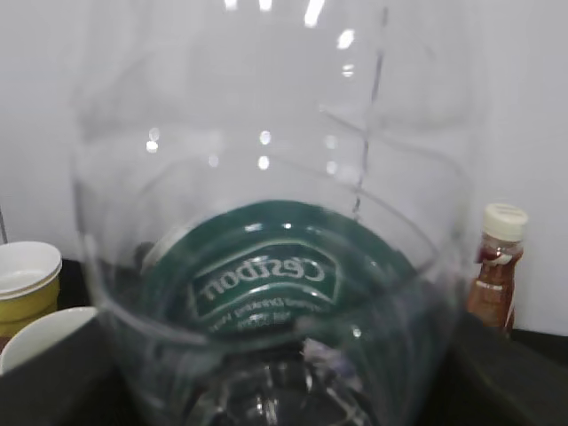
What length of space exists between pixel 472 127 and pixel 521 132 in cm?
3.6

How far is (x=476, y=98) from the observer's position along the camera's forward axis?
35.2 centimetres

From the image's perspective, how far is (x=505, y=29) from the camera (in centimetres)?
32.2

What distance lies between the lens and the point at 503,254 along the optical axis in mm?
320

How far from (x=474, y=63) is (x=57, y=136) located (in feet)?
1.256

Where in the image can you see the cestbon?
(267, 276)

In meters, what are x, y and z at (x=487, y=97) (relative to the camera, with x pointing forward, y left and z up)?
(0.347, -0.159, 0.079)

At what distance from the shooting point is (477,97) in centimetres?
35.1

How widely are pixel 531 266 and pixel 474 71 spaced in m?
0.178

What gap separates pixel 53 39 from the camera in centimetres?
39.3

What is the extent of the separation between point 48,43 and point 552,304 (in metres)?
0.509

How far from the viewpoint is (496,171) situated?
363 mm

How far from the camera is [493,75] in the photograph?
33.8 centimetres

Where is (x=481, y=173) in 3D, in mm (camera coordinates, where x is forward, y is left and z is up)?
(369, -165, 20)

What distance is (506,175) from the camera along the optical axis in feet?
1.185
